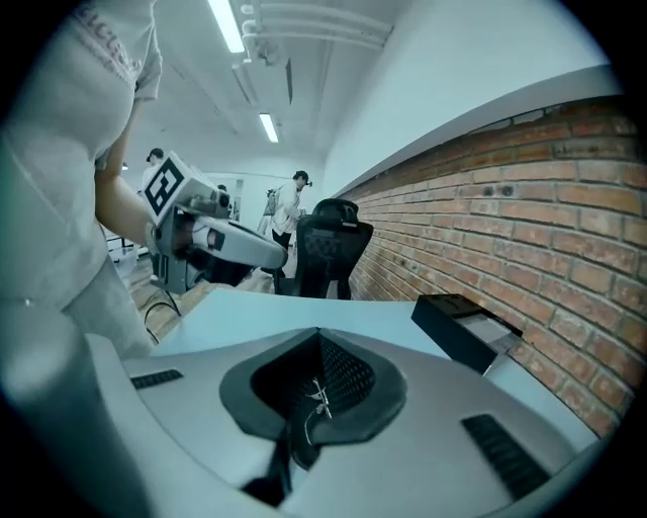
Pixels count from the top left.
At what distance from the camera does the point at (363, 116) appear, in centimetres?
122.1 cm
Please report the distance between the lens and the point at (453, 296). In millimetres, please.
393 mm
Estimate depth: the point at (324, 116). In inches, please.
99.7 in
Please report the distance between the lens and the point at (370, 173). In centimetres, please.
112.4 cm
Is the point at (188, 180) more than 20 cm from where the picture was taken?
no
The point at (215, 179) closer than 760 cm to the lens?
yes
